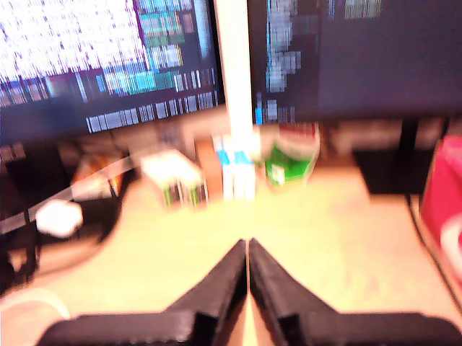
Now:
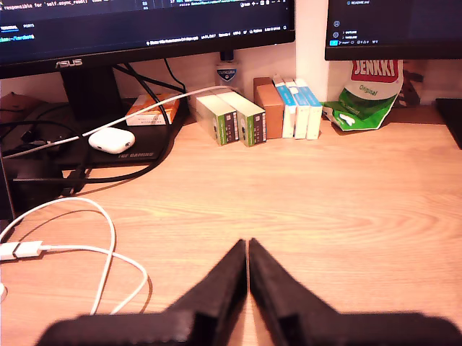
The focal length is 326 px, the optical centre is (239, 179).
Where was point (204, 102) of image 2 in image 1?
[150, 173]
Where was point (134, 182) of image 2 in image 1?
[86, 261]
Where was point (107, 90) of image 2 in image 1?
[50, 164]
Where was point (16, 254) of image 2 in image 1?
out of view
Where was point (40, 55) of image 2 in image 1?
out of view
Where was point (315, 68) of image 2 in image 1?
[248, 128]
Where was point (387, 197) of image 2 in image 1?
[313, 257]
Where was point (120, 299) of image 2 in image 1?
out of view
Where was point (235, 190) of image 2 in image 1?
[184, 262]
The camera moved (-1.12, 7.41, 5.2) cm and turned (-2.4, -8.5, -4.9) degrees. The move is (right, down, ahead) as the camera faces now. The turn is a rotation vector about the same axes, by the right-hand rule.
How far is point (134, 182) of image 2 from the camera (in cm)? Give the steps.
Same point in image 1: (86, 261)
Lens distortion: small
Corrected for the turn = (86, 261) rotated by (2.4, 8.5, 4.9) degrees = (137, 232)
Disparity in y = 232 - 182 = 50 px
Pixels from centre = 232 - 179 = 53 px
Depth = (focal length * move down - pixels from centre * move ahead) / disparity = (326 * 7.41 - 53 * 5.2) / 50 = (2415.66 - 275.6) / 50 = 2140.06 / 50 = 42.8 cm
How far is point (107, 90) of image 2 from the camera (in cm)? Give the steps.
Same point in image 1: (50, 164)
Lens distortion: small
Corrected for the turn = (50, 164) rotated by (2.4, 8.5, 4.9) degrees = (112, 139)
Disparity in y = 139 - 90 = 49 px
Pixels from centre = 139 - 179 = -40 px
Depth = (focal length * move down - pixels from centre * move ahead) / disparity = (326 * 7.41 - (-40) * 5.2) / 49 = (2415.66 - (-208)) / 49 = 2623.66 / 49 = 53.5 cm
